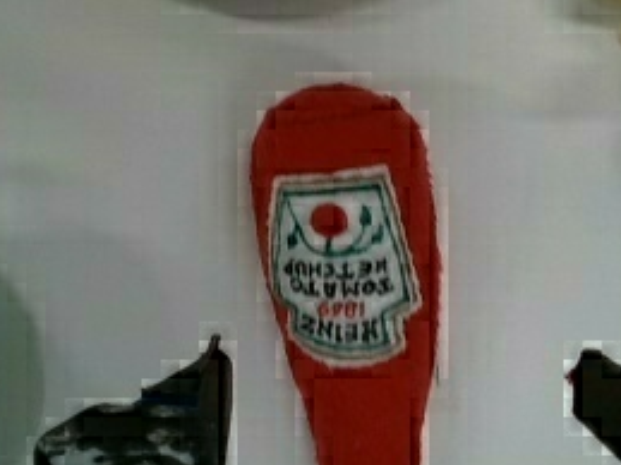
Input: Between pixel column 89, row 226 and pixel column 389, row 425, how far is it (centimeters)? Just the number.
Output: 15.4
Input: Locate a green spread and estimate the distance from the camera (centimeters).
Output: not visible
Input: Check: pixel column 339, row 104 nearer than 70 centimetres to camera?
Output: yes
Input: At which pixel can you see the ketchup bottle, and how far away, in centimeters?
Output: column 348, row 300, 29.5 centimetres
